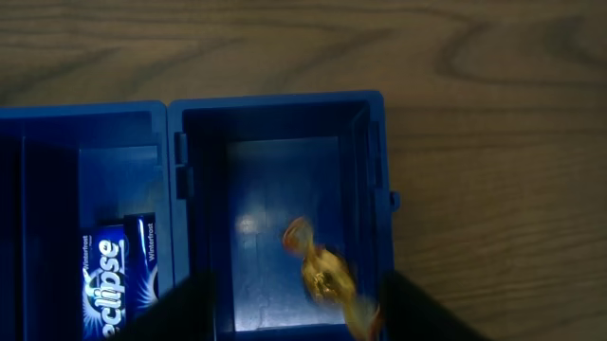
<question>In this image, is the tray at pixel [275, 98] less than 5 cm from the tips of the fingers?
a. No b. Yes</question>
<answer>a</answer>
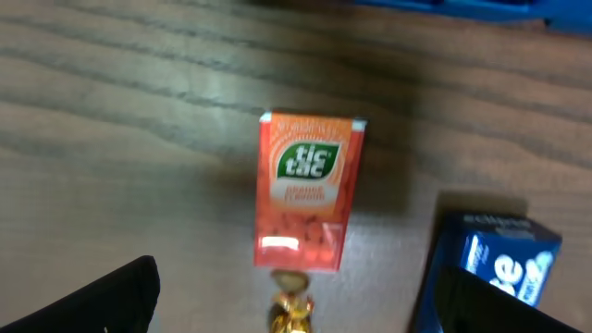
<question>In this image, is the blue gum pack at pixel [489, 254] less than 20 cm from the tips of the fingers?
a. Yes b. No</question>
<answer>a</answer>
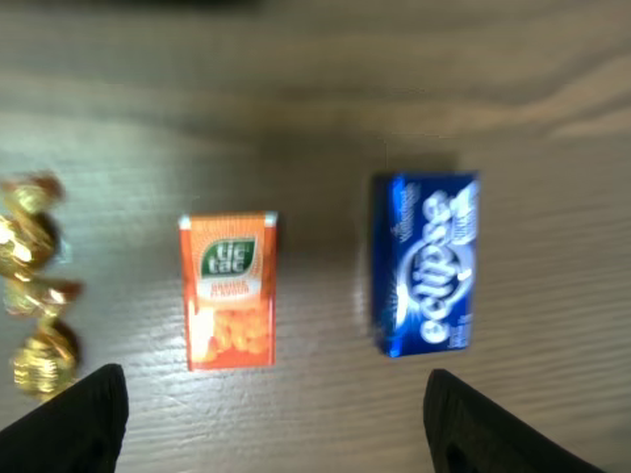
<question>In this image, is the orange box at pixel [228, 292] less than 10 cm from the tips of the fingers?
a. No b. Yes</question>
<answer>b</answer>
